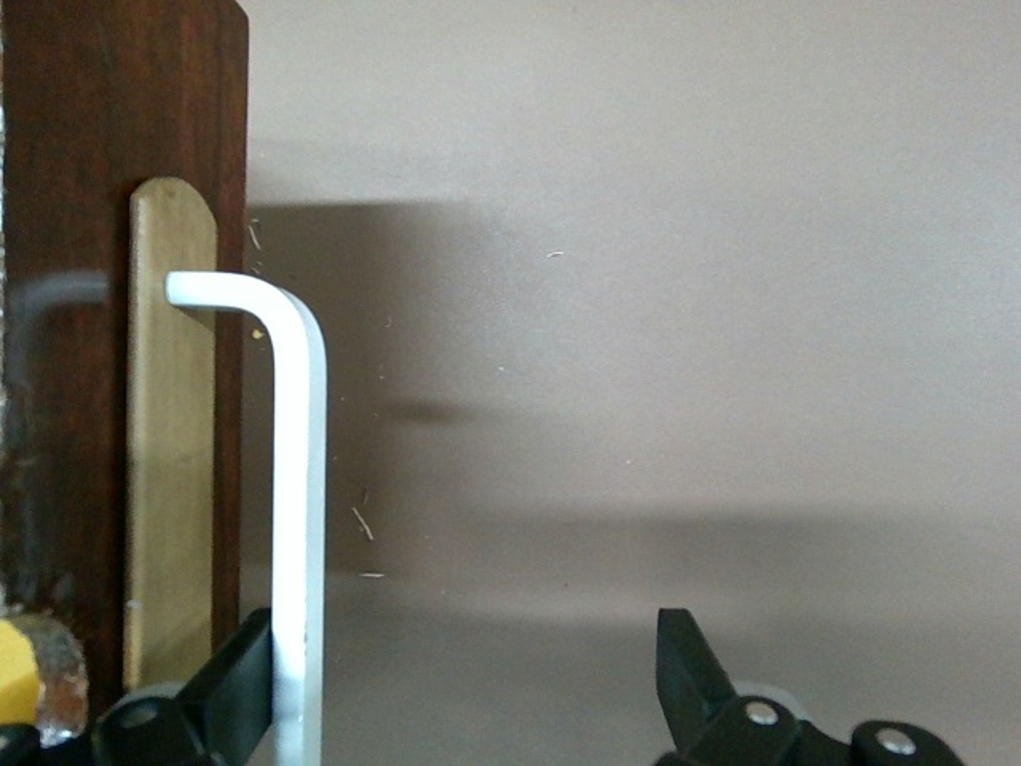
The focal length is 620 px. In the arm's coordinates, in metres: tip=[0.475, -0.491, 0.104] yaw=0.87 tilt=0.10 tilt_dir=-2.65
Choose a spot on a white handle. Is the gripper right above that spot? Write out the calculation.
White handle: at (299, 351)
Going straight down, the gripper lands at: (516, 516)
Offset right in the picture ≈ -0.032 m
Offset up in the picture ≈ 0.074 m
Picture right, in the arm's axes = (cos(yaw), sin(yaw)) = (cos(0.87), sin(0.87)) = (0.645, 0.764)
Picture up, in the arm's axes = (-sin(yaw), cos(yaw)) = (-0.764, 0.645)
Move = offset right · picture right + offset up · picture up = -0.032 · (0.645, 0.764) + 0.074 · (-0.764, 0.645) = (-0.077, 0.023) m
Target = tip + move = (0.475, -0.491) + (-0.077, 0.023) = (0.398, -0.468) m
Length of the move = √((-0.077)² + 0.023²) = 0.080 m
Lined up (within 0.02 m)? 0.080 ≥ 0.02, so no
